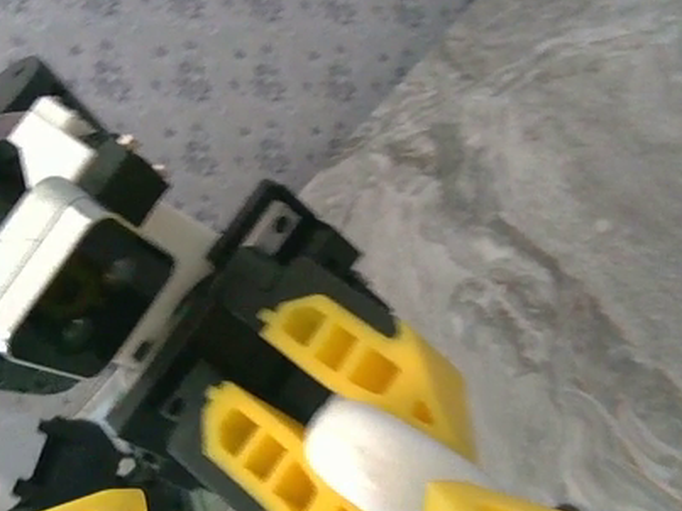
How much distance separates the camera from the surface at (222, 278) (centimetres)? 19.9 cm
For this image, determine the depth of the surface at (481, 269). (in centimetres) 49.9 cm
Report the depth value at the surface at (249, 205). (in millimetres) 215 mm
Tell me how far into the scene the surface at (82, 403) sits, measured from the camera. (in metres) 0.798 m
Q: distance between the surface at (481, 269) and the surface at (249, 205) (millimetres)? 315 mm
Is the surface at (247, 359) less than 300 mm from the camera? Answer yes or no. yes
